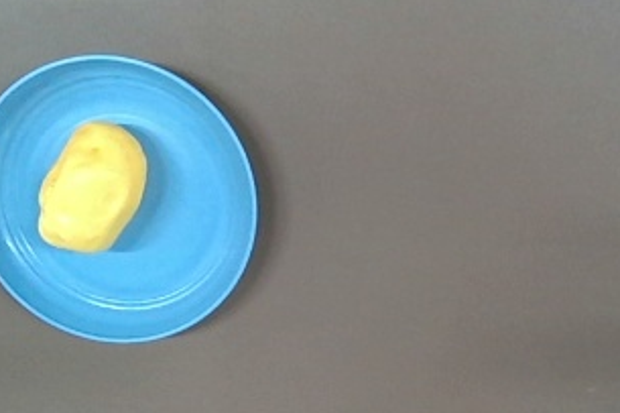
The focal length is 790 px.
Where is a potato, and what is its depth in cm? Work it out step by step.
Pixel: (94, 186)
Opposite edges: (58, 247), (129, 133)
Apparent size = sqrt((129 - 58)**2 + (247 - 133)**2) = 134 px
Actual size ~ 8.7 cm
Depth = focal length * actual size / apparent size = 790 * 8.7 / 134 = 51.3 cm
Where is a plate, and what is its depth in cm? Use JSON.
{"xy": [198, 241], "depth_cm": 55.0}
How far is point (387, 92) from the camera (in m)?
0.530
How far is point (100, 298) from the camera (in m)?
0.565
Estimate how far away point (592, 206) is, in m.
0.547
